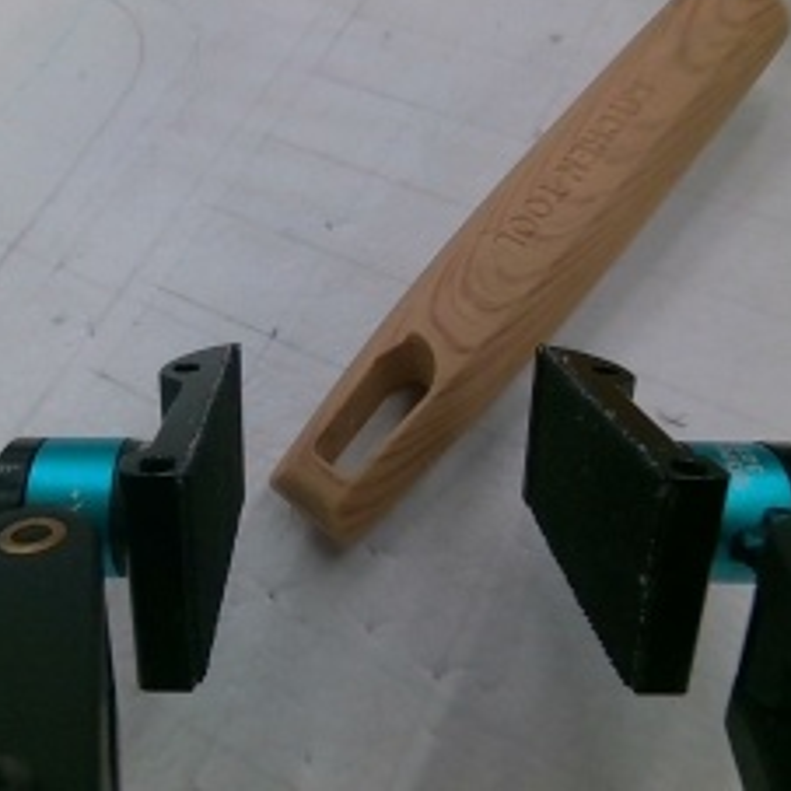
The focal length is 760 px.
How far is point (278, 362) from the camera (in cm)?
13.2
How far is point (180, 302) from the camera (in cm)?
14.0
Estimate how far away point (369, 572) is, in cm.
11.4
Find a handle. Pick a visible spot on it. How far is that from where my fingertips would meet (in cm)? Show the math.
Where the fingertips would meet: pixel (384, 414), depth ≈ 11.2 cm
Handle: pixel (554, 222), depth ≈ 11.8 cm
Forward = object depth - fingertip depth = 11.8 - 11.2 = 0.6 cm
Right of the fingertips ≈ 2.7 cm
Down from the fingertips ≈ -3.0 cm
Total distance = √(forward² + right² + down²) = √(0.6² + 2.7² + (-3.0)²) = 4.1 cm
